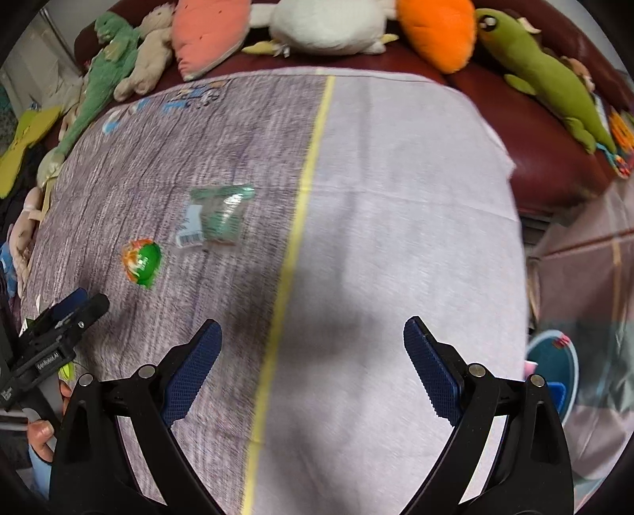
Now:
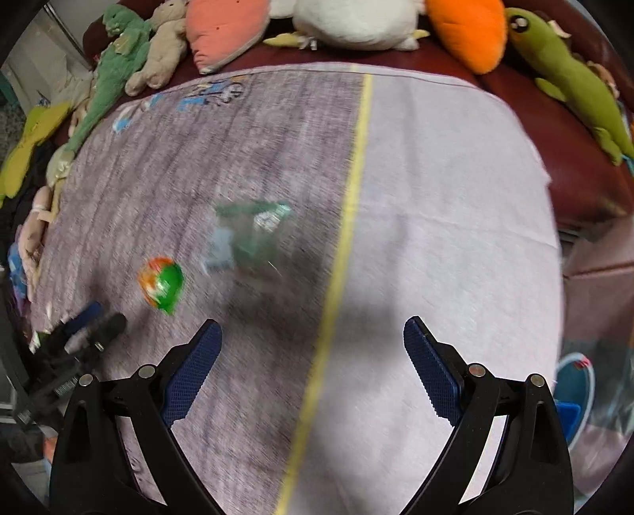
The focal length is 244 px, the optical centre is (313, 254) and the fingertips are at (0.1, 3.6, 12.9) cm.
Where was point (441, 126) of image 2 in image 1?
[396, 117]
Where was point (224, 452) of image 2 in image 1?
[193, 419]
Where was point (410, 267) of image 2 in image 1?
[359, 236]
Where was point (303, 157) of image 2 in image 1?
[267, 149]
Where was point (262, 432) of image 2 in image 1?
[227, 395]
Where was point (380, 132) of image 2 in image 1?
[337, 124]
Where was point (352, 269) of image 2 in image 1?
[305, 238]
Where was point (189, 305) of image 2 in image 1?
[165, 279]
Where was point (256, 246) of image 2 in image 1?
[223, 223]
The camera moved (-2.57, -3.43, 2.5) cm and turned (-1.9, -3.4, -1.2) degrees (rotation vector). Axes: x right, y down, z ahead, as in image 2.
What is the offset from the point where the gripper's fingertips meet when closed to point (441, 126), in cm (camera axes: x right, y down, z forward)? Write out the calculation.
Same point in image 1: (396, 117)
Lens distortion: too large to triangulate
Depth: about 23.0 cm
Right of the camera: about 15.1 cm
Down from the camera: about -15.1 cm
Offset = (right, down, depth) - fingertips = (15.1, -15.1, 23.0) - (0.1, 3.6, 12.9) = (15.0, -18.7, 10.1) cm
Between the fingers? no
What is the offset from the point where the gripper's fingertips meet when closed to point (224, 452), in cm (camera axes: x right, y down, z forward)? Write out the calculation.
Same point in image 1: (193, 419)
Lens distortion: too large to triangulate
Depth: about 16.2 cm
Right of the camera: about -8.4 cm
Down from the camera: about 18.7 cm
Offset = (right, down, depth) - fingertips = (-8.4, 18.7, 16.2) - (0.1, 3.6, 12.9) = (-8.5, 15.1, 3.3) cm
Between the fingers? no
